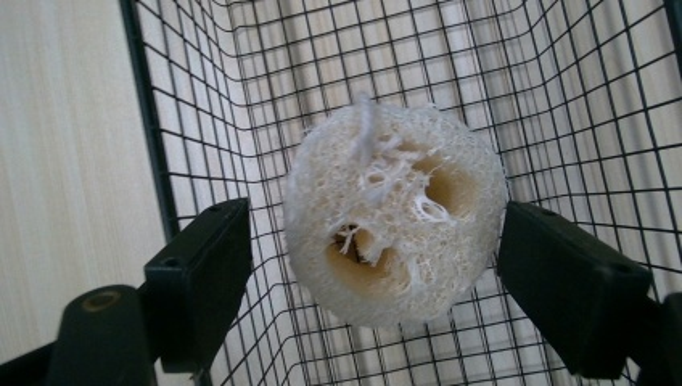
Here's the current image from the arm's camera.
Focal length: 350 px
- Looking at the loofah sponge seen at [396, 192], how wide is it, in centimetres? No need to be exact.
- Approximately 6 centimetres.
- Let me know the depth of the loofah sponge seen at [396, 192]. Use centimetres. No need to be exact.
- Approximately 9 centimetres.
